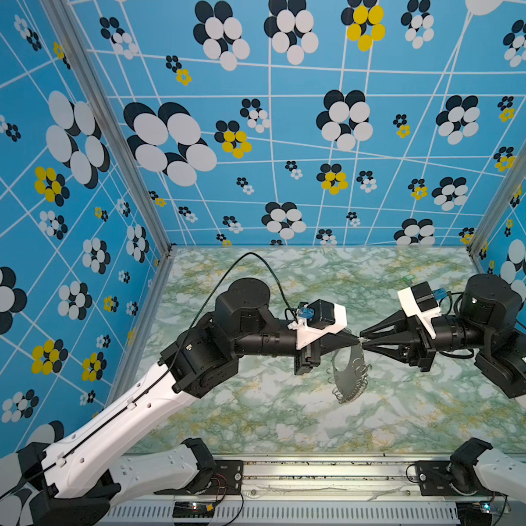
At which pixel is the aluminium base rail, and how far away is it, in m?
(372, 493), 0.733 m
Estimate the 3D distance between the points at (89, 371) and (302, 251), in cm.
75.7
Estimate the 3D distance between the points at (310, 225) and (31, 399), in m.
0.91
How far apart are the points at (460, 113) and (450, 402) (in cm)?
78.2
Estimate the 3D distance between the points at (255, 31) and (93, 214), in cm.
61.3
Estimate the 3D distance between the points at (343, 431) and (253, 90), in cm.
91.2
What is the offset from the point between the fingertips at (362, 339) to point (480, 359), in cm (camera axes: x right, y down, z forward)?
16.4, 1.8, -5.6
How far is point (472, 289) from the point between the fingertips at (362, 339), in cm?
18.3
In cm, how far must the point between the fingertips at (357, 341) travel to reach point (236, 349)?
19.4
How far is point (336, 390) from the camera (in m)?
0.66
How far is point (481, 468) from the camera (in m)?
0.62
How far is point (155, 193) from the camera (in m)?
1.08
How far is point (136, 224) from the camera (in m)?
1.06
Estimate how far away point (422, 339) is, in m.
0.49
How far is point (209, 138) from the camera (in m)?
0.94
